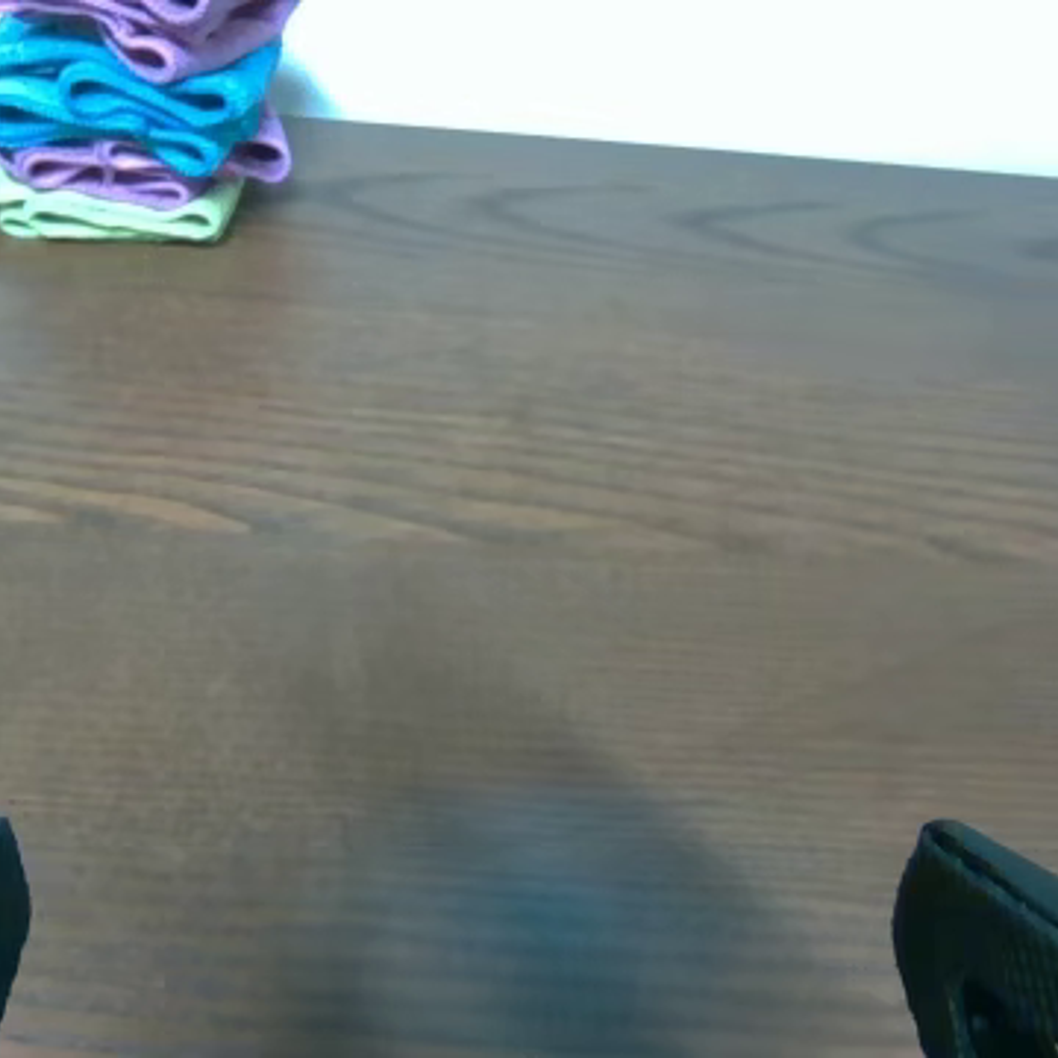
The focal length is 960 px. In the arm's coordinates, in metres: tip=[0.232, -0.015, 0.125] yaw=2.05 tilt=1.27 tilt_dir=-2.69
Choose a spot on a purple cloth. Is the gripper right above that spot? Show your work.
Purple cloth: pixel (168, 45)
Where the gripper would land: below the picture
Gap right in the picture ≈ -0.112 m
Gap up in the picture ≈ 0.361 m
Picture right, in the arm's axes = (cos(yaw), sin(yaw)) = (cos(2.05), sin(2.05)) = (-0.461, 0.887)
Picture up, in the arm's axes = (-sin(yaw), cos(yaw)) = (-0.887, -0.461)
Move = gap right × picture right + gap up × picture up = -0.112 × (-0.461, 0.887) + 0.361 × (-0.887, -0.461) = (-0.269, -0.266) m
Target = tip + move = (0.232, -0.015) + (-0.269, -0.266) = (-0.037, -0.281) m
Distance to move = √((-0.269)² + (-0.266)²) = 0.378 m
Lined up (within 0.02 m)? 0.378 ≥ 0.02, so no
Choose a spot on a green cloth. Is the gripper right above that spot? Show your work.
Green cloth: pixel (39, 216)
Where the gripper would land: below the picture
Gap right in the picture ≈ -0.180 m
Gap up in the picture ≈ 0.365 m
Picture right, in the arm's axes = (cos(yaw), sin(yaw)) = (cos(2.05), sin(2.05)) = (-0.461, 0.887)
Picture up, in the arm's axes = (-sin(yaw), cos(yaw)) = (-0.887, -0.461)
Move = gap right × picture right + gap up × picture up = -0.180 × (-0.461, 0.887) + 0.365 × (-0.887, -0.461) = (-0.241, -0.328) m
Target = tip + move = (0.232, -0.015) + (-0.241, -0.328) = (-0.009, -0.343) m
Distance to move = √((-0.241)² + (-0.328)²) = 0.407 m
Lined up (within 0.02 m)? 0.407 ≥ 0.02, so no
